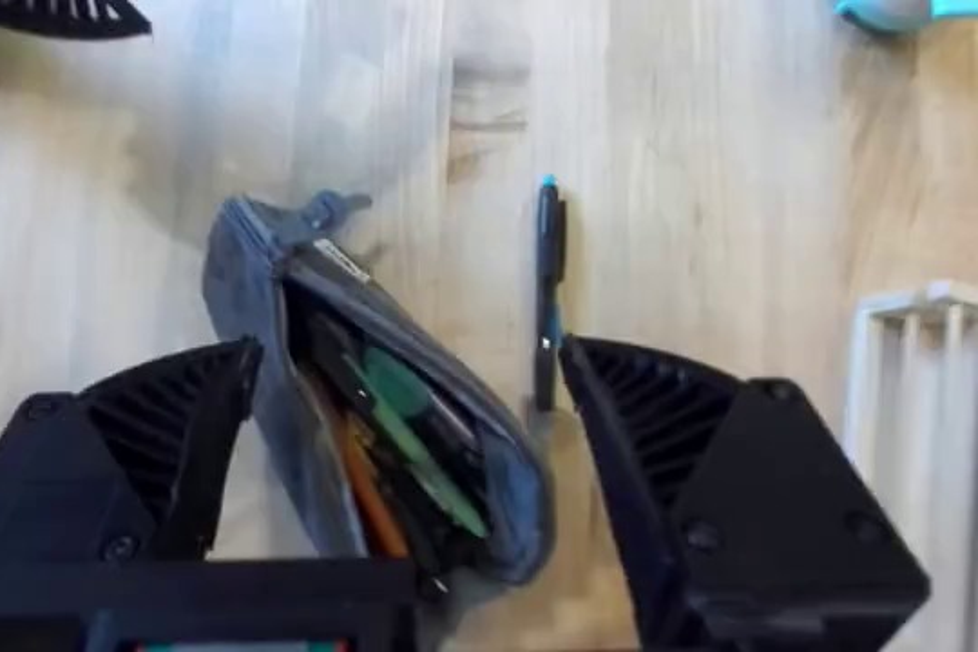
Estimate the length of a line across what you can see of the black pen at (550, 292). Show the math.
True size ≈ 13.2 cm
Endpoints: (549, 410), (552, 176)
Apparent size = √((552 − 549)² + (410 − 176)²) = 234 px
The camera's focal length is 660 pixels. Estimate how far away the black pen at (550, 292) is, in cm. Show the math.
Distance from the camera = focal length × true size ÷ apparent size = 660 × 13.2 ÷ 234 = 37.2 cm
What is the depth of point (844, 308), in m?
0.373
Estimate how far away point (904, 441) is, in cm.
34.7
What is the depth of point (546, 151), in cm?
38.9
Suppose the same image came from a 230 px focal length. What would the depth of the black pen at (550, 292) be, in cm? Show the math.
Distance from the camera = focal length × true size ÷ apparent size = 230 × 13.2 ÷ 234 = 13.0 cm
